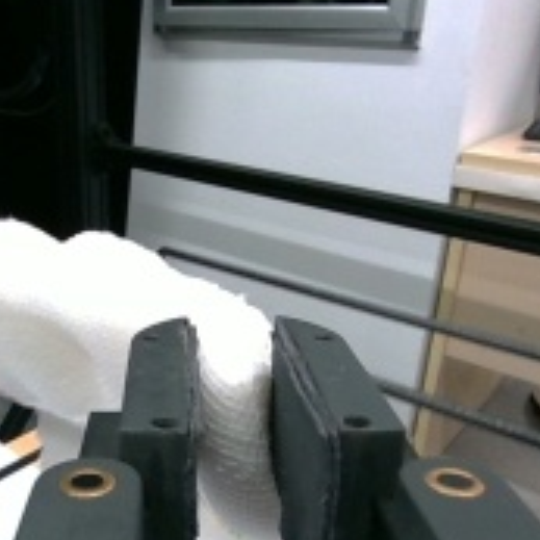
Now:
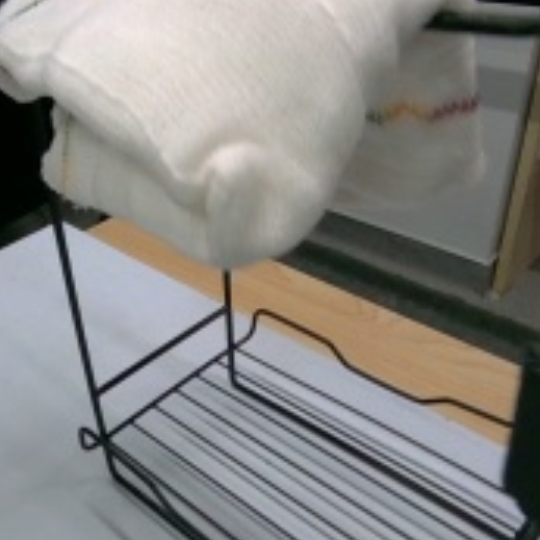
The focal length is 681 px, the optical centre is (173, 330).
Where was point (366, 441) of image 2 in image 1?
out of view
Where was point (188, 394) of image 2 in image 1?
out of view
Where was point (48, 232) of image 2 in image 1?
out of view
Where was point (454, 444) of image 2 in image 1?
out of view
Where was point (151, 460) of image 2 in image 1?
out of view
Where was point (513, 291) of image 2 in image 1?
hidden
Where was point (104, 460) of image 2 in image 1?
out of view
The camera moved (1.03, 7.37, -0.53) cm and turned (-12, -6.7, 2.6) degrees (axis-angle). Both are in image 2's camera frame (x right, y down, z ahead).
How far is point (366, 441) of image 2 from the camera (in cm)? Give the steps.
Same point in image 1: out of view, so can't triangulate
Depth ≈ 40.3 cm
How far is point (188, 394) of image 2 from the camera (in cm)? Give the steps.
Same point in image 1: out of view, so can't triangulate
Depth ≈ 44.9 cm
